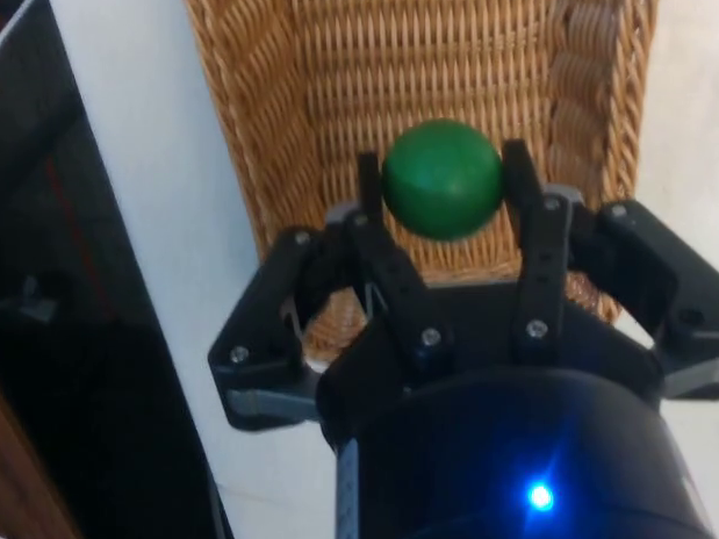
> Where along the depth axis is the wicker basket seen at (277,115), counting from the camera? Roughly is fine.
~35 cm
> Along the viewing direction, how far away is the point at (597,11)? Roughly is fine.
~30 cm
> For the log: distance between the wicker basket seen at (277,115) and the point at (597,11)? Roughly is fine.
~15 cm
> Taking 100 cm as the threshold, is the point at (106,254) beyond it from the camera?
yes
